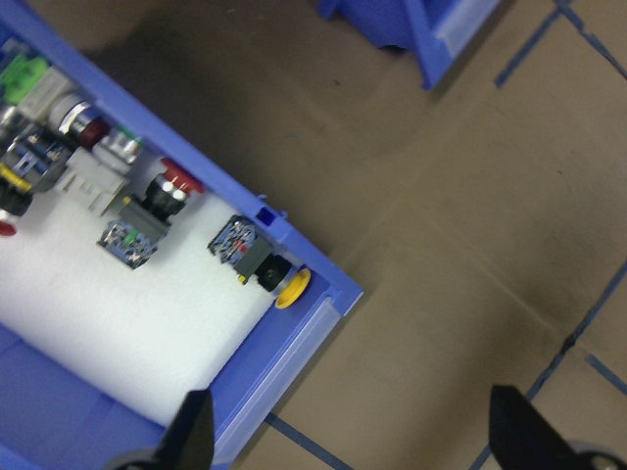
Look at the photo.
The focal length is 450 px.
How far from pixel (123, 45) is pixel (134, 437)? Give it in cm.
32.0 cm
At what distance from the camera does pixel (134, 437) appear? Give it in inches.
13.6 in
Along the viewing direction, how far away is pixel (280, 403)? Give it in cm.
42.4 cm
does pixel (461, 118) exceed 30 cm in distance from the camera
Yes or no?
yes
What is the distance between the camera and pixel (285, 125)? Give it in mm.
414 mm
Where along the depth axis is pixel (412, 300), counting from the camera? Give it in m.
0.444 m
